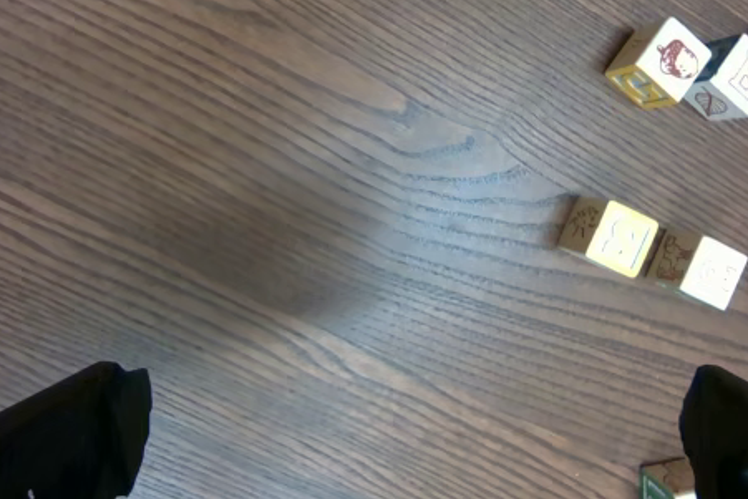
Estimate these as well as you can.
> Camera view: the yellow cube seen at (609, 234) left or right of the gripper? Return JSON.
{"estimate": "right"}
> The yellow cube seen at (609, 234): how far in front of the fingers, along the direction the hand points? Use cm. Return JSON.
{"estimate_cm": 15.8}
